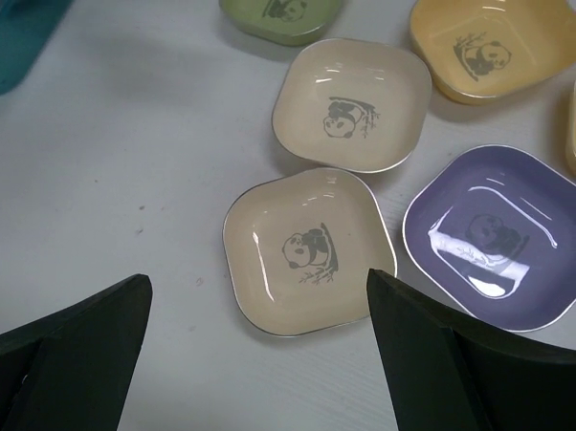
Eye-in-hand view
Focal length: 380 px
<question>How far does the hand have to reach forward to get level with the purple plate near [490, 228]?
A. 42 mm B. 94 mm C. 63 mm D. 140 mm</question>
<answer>D</answer>
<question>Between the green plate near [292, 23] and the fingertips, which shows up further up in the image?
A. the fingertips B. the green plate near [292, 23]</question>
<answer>B</answer>
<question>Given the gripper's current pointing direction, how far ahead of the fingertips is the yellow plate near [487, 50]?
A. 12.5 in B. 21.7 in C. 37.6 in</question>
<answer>A</answer>
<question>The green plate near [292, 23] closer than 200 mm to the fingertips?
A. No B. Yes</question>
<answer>A</answer>
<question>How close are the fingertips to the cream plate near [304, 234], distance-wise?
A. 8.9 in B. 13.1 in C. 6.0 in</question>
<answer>A</answer>
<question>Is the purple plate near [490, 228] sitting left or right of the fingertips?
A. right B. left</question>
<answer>A</answer>
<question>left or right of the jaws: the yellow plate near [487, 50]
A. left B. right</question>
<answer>B</answer>
